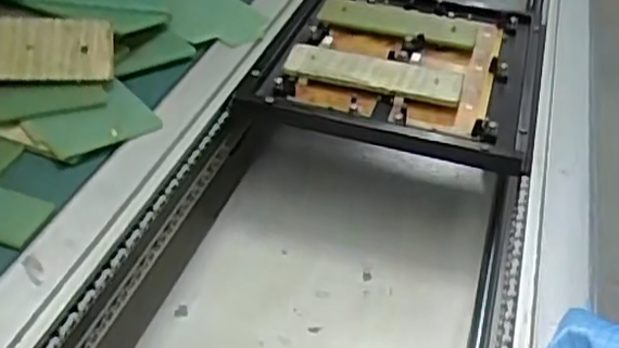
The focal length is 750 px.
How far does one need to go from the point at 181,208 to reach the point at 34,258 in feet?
0.421

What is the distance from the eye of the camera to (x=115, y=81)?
56.1cm

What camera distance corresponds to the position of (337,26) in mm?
683

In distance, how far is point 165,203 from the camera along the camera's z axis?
1.669 ft

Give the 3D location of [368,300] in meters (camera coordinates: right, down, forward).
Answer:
(0.046, 0.098, 0.579)

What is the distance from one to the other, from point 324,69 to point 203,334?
0.234 m

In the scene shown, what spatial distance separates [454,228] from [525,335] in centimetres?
25.5

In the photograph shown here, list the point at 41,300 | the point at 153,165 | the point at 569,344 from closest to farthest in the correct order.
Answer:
the point at 569,344 < the point at 41,300 < the point at 153,165

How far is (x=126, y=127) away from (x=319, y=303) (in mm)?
198

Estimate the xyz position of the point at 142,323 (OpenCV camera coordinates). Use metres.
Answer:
(-0.109, 0.098, 0.486)

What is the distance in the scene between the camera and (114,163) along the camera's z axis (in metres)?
0.512

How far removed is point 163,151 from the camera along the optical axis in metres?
0.519

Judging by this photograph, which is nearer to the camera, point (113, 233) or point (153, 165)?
point (113, 233)

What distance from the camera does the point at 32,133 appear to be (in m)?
0.517

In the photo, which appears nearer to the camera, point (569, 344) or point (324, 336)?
point (569, 344)

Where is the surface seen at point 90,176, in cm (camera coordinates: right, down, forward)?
(-14.8, 0.1, 50.4)

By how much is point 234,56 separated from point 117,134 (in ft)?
0.512

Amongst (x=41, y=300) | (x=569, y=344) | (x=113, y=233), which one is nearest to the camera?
(x=569, y=344)

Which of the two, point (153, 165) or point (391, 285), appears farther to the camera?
point (391, 285)

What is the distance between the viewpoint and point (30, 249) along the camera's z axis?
44.2 cm

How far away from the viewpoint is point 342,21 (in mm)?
686

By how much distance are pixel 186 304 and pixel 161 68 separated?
19.0 centimetres

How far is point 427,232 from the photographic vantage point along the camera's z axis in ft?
2.151
